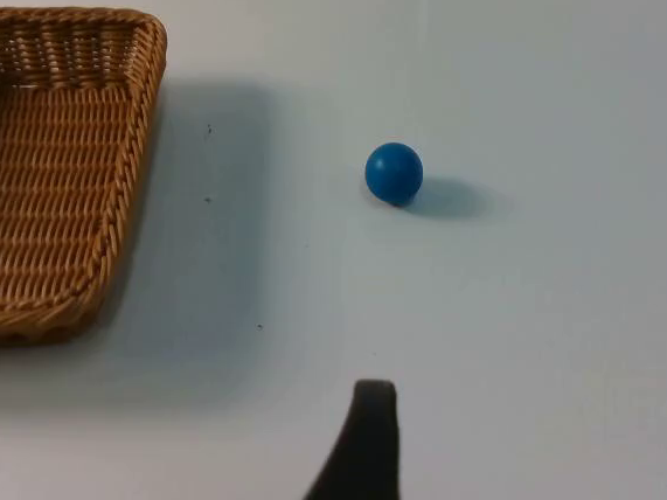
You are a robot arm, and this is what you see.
Width across the small blue ball, please. Answer in centimetres. A rough figure will do.

4cm

Guess how far the small blue ball is from the lens. Answer in centimetres. A rough figure will do.

50cm

